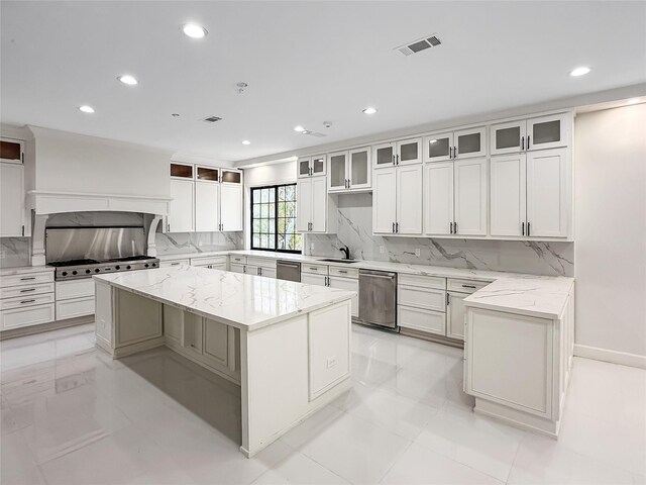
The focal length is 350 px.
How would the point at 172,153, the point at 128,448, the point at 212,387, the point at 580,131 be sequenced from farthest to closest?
the point at 172,153 → the point at 580,131 → the point at 212,387 → the point at 128,448

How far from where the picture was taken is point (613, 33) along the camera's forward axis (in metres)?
2.24

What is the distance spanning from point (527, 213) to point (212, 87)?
3329 millimetres

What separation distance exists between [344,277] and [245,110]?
2.48 metres

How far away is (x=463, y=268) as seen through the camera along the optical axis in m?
4.35

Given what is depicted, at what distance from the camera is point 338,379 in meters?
2.83

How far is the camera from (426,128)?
14.1 ft

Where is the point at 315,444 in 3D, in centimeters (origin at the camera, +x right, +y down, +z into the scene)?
(-5, 130, 224)

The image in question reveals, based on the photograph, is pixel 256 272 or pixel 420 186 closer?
pixel 420 186

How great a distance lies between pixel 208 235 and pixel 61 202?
8.60 ft

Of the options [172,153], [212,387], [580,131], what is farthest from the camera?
[172,153]

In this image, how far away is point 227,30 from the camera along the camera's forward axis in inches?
86.5

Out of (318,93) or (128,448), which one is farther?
(318,93)

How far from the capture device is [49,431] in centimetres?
237

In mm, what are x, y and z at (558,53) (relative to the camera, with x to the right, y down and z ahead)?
(1678, -1348, 2480)

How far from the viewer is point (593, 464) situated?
204 centimetres

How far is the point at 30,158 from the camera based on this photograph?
4.47 metres

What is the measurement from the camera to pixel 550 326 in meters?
2.31

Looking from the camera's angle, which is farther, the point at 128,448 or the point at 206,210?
the point at 206,210

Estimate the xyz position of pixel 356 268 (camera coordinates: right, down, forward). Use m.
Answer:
(0.46, 0.35, 4.71)

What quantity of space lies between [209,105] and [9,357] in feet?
11.2

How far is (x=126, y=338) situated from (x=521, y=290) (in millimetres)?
3903

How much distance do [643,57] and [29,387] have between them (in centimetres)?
554
